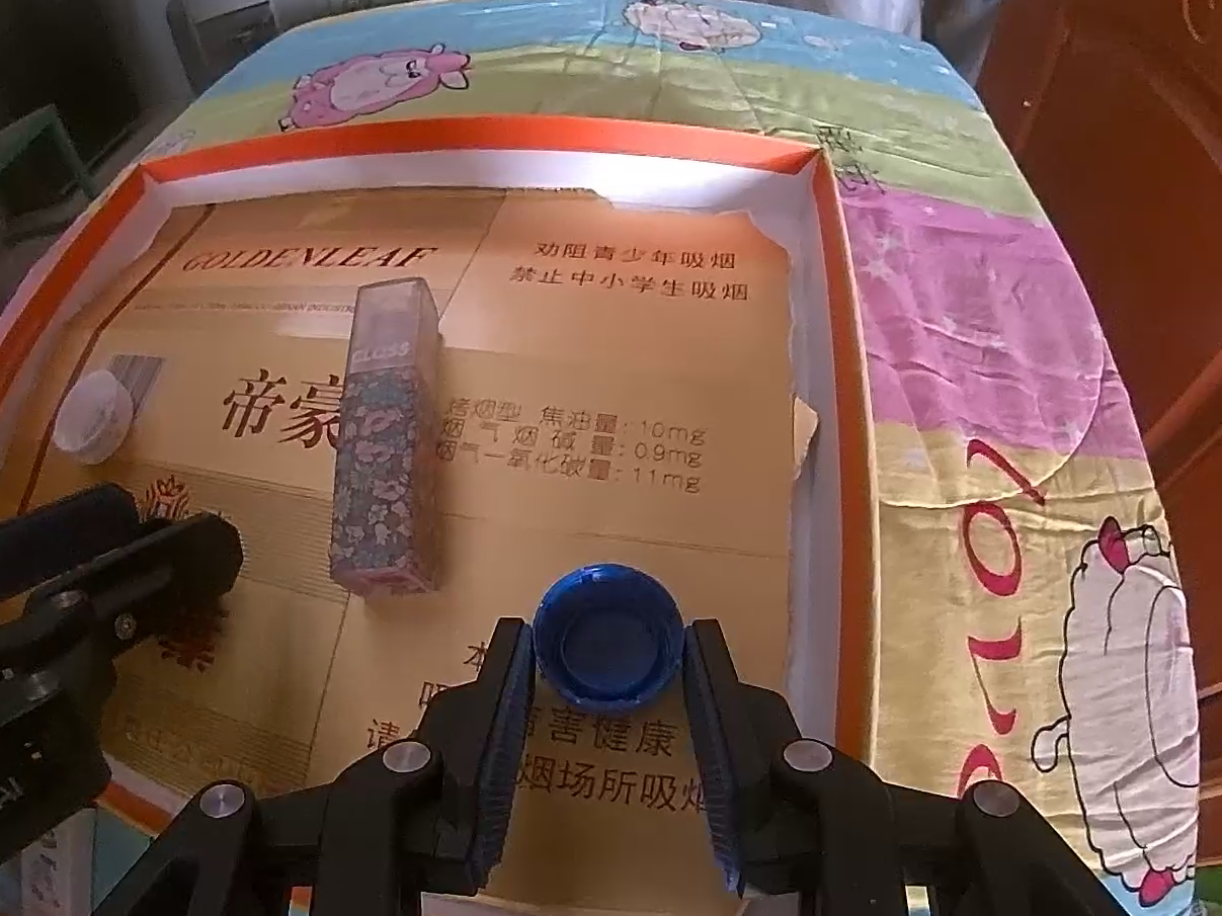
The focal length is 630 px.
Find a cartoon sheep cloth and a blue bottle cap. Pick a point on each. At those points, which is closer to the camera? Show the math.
Cartoon sheep cloth: at (981, 350), depth ≈ 18.2 cm
Blue bottle cap: at (608, 652), depth ≈ 12.6 cm
Compare the depths: 12.6 < 18.2
Answer: blue bottle cap
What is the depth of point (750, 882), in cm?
6.5
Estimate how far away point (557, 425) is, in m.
0.159
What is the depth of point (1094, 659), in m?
0.129
